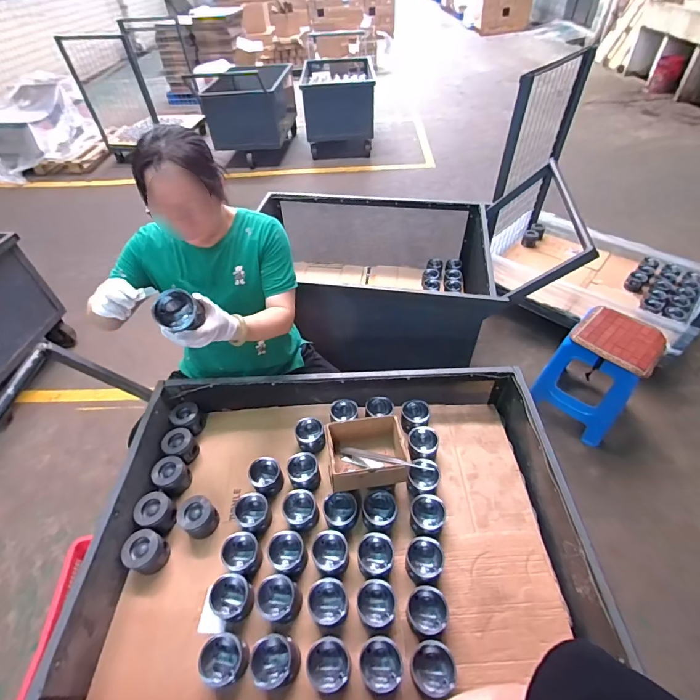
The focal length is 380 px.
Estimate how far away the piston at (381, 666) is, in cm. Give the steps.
Opposite edges: (381, 635), (381, 697)
Actual size ≈ 12.4 cm
Apparent size = 697 − 635 = 62 px
Distance from the camera = focal length × actual size / apparent size = 380 × 12.4 / 62 = 76.0 cm
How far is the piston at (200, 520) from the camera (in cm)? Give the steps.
Opposite edges: (197, 495), (197, 539)
Actual size ≈ 11.5 cm
Apparent size = 539 − 495 = 44 px
Distance from the camera = focal length × actual size / apparent size = 380 × 11.5 / 44 = 99.3 cm
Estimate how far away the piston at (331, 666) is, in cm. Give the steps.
Opposite edges: (328, 635), (328, 696)
Actual size ≈ 12.2 cm
Apparent size = 696 − 635 = 61 px
Distance from the camera = focal length × actual size / apparent size = 380 × 12.2 / 61 = 76.0 cm
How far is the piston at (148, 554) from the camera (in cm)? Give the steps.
Opposite edges: (120, 551), (170, 551)
Actual size ≈ 12.3 cm
Apparent size = 170 − 120 = 50 px
Distance from the camera = focal length × actual size / apparent size = 380 × 12.3 / 50 = 93.5 cm
